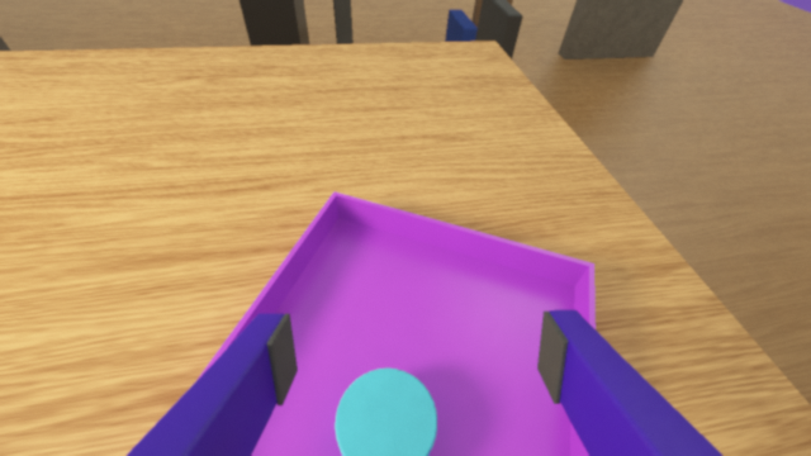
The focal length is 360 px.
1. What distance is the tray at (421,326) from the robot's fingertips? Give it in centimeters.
Estimated at 15.0 cm.
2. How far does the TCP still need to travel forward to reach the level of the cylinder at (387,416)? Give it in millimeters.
56 mm more.
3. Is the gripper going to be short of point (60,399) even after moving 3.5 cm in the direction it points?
yes
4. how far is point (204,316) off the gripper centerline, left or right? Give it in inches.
Roughly 6.0 in left for point (204,316).
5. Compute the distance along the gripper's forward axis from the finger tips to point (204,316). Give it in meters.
0.127 m in the pointing direction.
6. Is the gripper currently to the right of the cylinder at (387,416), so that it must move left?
yes
